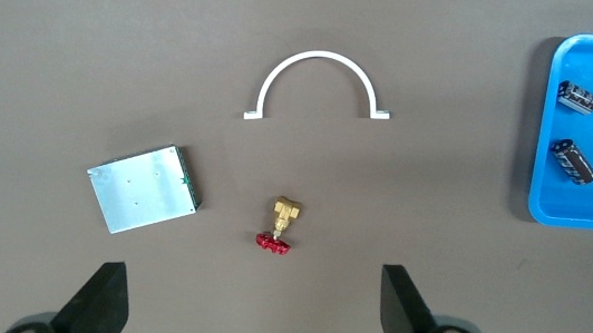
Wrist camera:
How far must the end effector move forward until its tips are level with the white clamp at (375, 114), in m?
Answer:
0.43 m.
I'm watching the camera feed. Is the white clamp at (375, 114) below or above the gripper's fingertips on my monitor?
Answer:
Above.
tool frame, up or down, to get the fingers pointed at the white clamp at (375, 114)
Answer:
Up.
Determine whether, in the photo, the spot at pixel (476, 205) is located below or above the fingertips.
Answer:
Above.
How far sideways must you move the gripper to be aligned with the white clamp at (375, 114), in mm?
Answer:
137 mm right.
